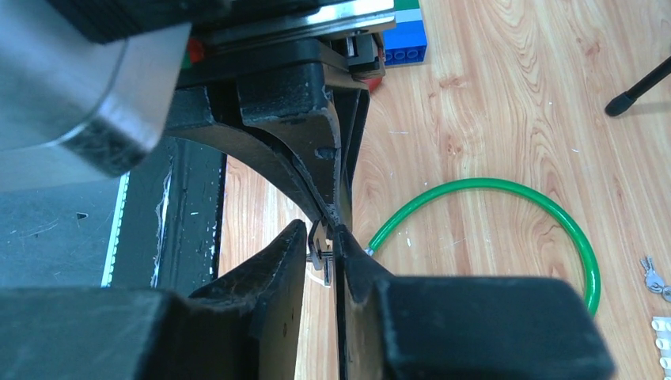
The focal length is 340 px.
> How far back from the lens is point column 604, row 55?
41.8 centimetres
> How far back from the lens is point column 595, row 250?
35.0 centimetres
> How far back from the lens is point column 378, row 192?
39.0 centimetres
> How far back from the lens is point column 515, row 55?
43.0 centimetres
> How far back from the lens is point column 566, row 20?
44.0 centimetres
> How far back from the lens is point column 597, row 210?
36.2 centimetres
